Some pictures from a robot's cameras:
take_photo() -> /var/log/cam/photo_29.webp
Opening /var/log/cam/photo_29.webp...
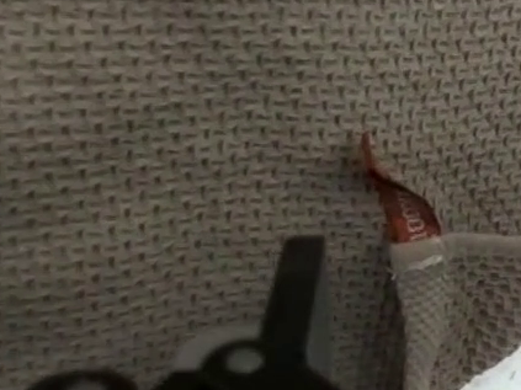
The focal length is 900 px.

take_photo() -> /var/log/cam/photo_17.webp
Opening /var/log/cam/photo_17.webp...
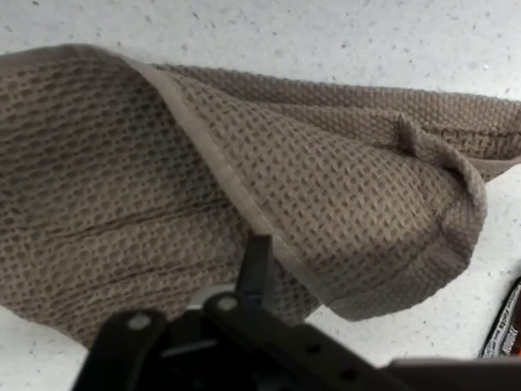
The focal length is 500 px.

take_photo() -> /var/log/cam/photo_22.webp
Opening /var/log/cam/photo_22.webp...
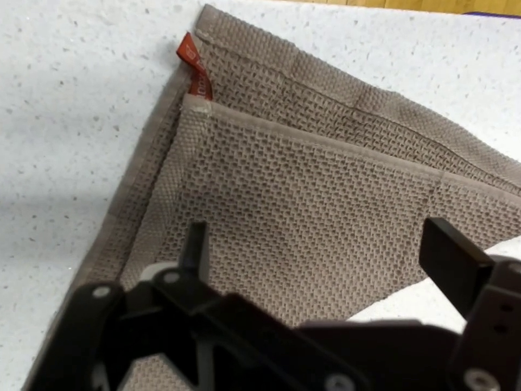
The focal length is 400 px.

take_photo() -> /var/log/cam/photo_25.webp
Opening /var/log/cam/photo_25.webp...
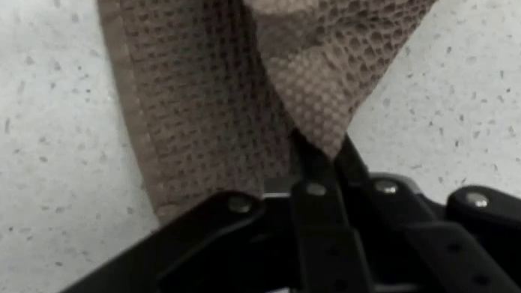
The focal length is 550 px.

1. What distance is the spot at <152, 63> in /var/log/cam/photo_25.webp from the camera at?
17.6 cm
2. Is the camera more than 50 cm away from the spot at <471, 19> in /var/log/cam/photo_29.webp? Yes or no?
no
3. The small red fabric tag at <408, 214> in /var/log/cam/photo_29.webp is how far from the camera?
26.0 cm
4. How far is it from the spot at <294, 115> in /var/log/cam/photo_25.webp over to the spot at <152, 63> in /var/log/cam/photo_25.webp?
5.3 cm
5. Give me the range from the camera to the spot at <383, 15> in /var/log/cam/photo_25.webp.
15.9 cm
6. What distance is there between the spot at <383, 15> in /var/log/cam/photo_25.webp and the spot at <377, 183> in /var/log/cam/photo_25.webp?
5.4 cm
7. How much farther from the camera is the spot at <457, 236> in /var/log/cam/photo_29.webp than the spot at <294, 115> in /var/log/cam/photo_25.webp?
11.2 cm
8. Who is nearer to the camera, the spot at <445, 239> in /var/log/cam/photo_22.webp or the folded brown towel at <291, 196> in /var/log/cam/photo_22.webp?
the spot at <445, 239> in /var/log/cam/photo_22.webp
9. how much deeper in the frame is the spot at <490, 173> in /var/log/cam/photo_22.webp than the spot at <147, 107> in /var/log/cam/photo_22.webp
9.0 cm
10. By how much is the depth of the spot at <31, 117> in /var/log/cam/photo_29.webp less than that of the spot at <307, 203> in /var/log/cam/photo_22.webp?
5.6 cm
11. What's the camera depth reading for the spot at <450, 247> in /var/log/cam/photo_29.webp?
26.6 cm
